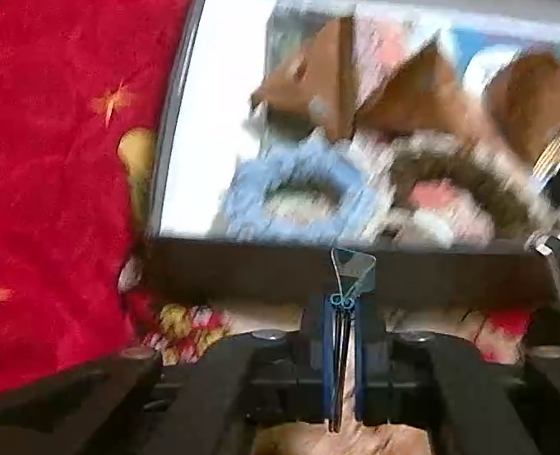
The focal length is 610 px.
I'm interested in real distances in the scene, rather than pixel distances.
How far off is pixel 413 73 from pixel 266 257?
0.362ft

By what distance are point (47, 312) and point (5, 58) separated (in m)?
0.16

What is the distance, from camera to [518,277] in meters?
0.22

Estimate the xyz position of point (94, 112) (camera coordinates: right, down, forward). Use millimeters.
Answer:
(-89, -53, 279)

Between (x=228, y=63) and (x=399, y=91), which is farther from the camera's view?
(x=228, y=63)

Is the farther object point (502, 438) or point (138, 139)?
point (138, 139)

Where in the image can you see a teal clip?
(354,274)

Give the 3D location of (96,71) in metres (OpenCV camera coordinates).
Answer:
(-0.096, -0.078, 0.299)

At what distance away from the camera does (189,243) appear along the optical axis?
199 mm

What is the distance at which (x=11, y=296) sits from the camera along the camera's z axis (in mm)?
211

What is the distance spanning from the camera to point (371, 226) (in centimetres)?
22.8

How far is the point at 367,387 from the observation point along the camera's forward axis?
10.1 cm

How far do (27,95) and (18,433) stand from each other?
9.59 inches

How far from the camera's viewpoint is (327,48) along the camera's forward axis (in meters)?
0.25

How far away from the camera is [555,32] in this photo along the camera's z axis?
0.35 metres

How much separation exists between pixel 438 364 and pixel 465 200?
178 mm

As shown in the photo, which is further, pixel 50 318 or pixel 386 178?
pixel 386 178

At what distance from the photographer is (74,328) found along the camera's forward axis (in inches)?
8.30
